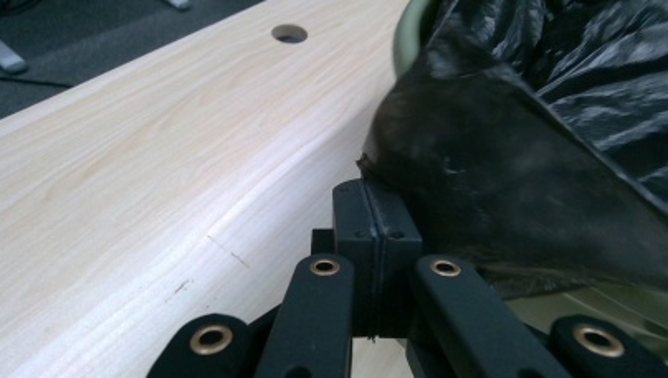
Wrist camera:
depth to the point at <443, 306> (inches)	2
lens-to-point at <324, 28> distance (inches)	20
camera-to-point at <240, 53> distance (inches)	18
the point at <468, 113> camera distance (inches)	4
